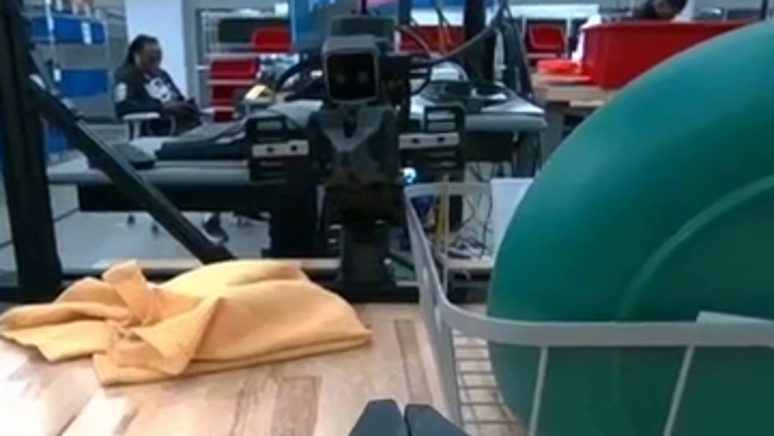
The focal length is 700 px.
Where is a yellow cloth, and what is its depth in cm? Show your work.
Pixel: (237, 314)
Edges: (11, 341), (330, 293)
Apparent size = sqrt((330 - 11)^2 + (341 - 293)^2) = 323 px
Actual size ≈ 30.6 cm
Depth = focal length * actual size / apparent size = 700 * 30.6 / 323 = 66.3 cm
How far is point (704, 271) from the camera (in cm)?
28.6
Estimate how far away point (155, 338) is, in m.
0.573
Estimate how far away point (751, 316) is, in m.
0.297
